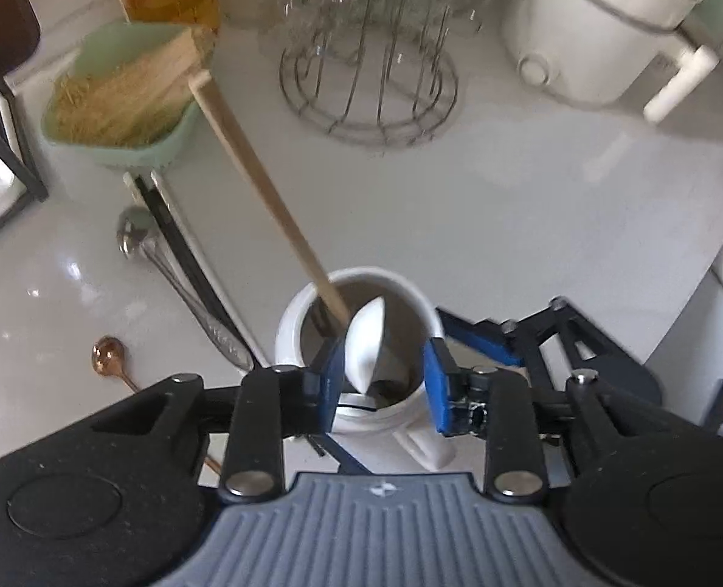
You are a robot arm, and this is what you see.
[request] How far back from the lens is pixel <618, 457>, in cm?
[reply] Pixel <618, 457> sits about 6.3 cm away.
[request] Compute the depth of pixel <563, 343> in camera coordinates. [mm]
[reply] It's roughly 205 mm from the lens.
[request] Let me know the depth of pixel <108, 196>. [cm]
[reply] Estimated at 34.0 cm.
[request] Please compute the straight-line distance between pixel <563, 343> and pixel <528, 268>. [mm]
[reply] They're about 166 mm apart.
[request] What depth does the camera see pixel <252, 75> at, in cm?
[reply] Close to 39.0 cm.
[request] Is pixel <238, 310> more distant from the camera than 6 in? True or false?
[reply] true
